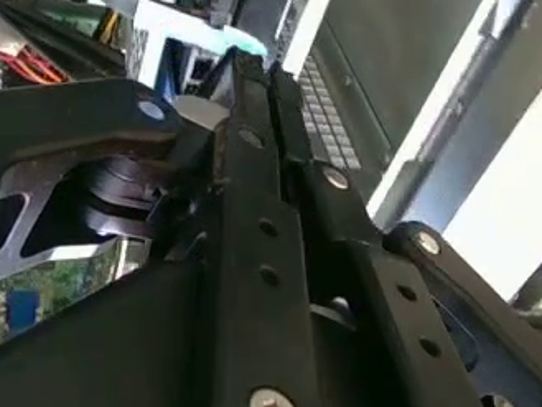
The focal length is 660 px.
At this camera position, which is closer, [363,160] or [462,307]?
[462,307]

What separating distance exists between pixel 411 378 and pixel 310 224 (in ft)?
0.129

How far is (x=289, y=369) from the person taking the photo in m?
0.071

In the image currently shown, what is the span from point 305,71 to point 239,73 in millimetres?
151

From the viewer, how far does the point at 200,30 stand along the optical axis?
0.539 ft

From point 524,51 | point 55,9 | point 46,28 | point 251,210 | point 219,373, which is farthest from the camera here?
point 55,9

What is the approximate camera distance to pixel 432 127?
19.5 centimetres

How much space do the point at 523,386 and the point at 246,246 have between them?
0.047 meters

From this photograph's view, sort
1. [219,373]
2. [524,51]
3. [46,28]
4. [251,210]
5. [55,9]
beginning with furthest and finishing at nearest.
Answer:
1. [55,9]
2. [46,28]
3. [524,51]
4. [251,210]
5. [219,373]

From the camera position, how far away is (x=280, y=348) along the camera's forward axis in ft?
0.241

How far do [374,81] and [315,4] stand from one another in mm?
101

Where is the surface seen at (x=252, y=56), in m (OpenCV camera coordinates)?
(-0.004, -0.036, 0.159)

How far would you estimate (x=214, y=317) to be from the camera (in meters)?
0.074

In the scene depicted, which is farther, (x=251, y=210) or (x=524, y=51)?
(x=524, y=51)

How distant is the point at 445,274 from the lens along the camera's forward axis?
11.4cm

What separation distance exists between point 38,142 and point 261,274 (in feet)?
0.116

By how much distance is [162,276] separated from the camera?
0.276 feet

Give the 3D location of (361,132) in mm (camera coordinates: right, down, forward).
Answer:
(36, -29, 269)

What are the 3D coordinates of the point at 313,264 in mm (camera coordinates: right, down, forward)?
(7, 10, 111)

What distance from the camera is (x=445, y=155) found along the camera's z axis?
19.7cm

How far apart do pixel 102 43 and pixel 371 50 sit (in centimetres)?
11.2

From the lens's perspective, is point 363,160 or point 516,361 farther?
point 363,160

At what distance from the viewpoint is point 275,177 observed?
0.376ft
